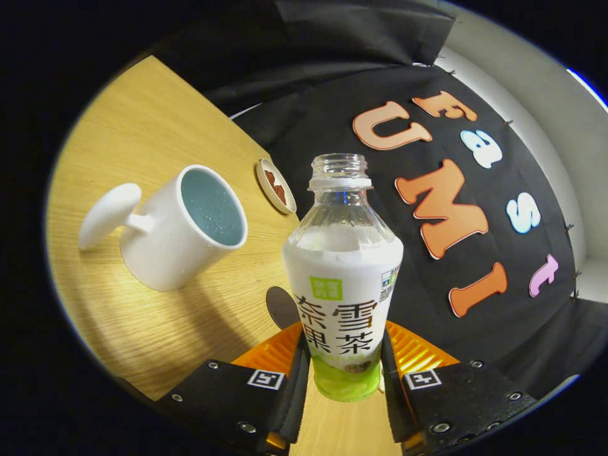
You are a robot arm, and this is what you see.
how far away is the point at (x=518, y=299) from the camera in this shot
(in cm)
Approx. 46.6 cm.
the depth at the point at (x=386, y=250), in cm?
Approx. 7.7 cm.
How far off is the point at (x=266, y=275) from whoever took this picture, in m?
Approx. 0.348 m.
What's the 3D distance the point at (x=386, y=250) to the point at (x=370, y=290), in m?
Approx. 0.020 m.
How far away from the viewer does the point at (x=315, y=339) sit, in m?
Approx. 0.098 m.
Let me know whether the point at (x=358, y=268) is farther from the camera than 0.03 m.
Yes.
